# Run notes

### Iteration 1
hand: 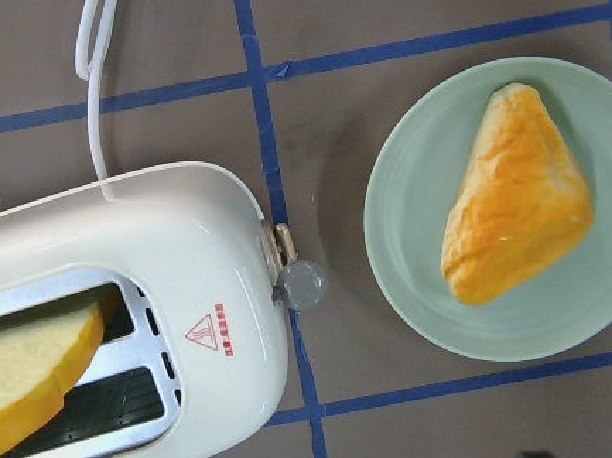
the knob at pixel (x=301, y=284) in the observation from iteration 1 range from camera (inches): 12.3
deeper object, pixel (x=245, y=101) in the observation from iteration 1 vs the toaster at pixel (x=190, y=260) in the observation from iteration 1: pixel (x=245, y=101) in the observation from iteration 1

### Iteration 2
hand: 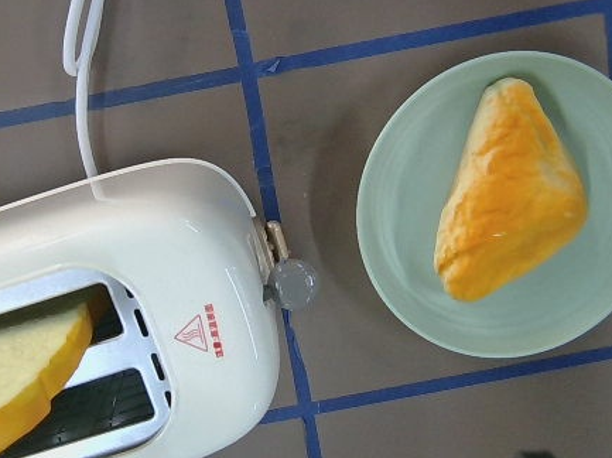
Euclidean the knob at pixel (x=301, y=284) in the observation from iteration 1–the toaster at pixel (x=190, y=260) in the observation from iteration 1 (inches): 2.3
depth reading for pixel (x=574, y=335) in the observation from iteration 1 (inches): 18.0

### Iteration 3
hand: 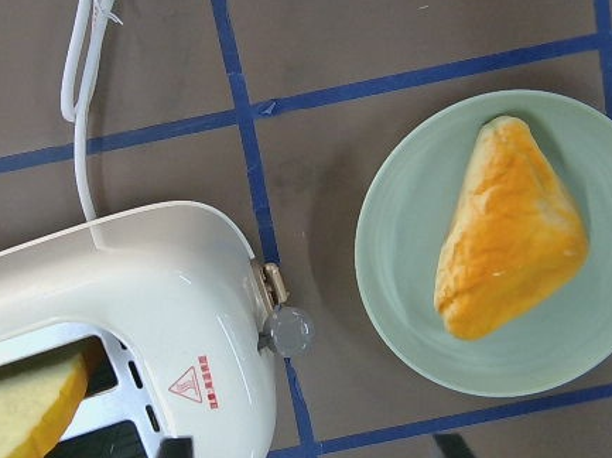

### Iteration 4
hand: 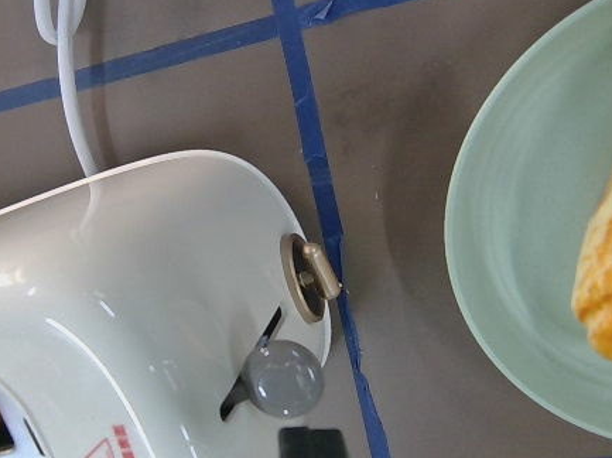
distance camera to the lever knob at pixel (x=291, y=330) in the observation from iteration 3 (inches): 12.1
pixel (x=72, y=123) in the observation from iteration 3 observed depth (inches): 16.3

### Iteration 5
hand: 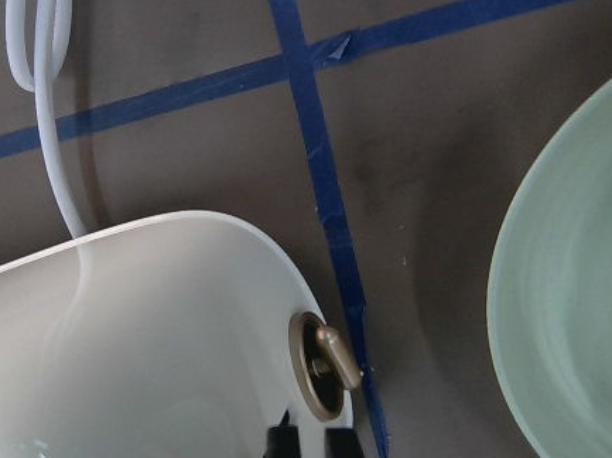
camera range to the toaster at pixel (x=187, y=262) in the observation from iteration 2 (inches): 10.9
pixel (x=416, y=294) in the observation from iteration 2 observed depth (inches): 17.8
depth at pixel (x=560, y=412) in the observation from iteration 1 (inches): 19.2
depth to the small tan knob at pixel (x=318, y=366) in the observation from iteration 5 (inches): 9.0
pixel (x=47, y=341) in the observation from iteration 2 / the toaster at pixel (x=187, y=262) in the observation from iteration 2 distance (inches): 2.6
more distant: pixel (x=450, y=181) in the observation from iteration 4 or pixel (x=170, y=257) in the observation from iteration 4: pixel (x=450, y=181) in the observation from iteration 4
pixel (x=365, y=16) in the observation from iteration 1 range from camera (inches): 16.6
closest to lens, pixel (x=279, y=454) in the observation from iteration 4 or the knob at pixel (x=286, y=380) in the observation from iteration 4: pixel (x=279, y=454) in the observation from iteration 4
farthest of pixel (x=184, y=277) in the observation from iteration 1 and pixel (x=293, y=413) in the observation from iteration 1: pixel (x=293, y=413) in the observation from iteration 1
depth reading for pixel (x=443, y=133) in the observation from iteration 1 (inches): 17.1
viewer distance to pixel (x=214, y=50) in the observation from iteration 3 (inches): 16.3
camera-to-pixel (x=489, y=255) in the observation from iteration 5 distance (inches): 10.0
